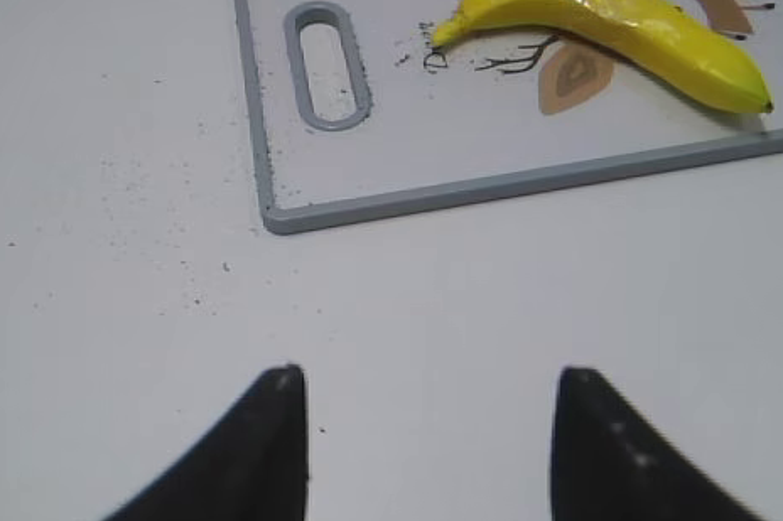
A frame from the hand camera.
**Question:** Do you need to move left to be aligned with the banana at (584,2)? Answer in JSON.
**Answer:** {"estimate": false}

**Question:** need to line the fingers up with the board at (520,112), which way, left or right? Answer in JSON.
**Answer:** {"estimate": "right"}

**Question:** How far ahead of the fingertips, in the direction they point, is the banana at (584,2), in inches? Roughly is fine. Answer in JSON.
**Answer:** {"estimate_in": 15}

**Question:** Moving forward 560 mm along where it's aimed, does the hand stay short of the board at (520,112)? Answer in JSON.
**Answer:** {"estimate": false}

